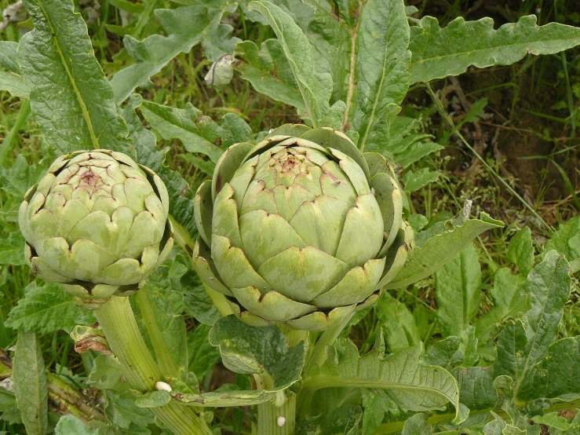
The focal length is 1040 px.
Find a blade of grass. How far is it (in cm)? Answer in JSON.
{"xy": [479, 157], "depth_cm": 76.5}
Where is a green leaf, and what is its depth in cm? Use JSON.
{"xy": [385, 378], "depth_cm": 49.5}
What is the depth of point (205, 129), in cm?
59.9
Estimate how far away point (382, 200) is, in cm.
47.8
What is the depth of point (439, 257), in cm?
49.7
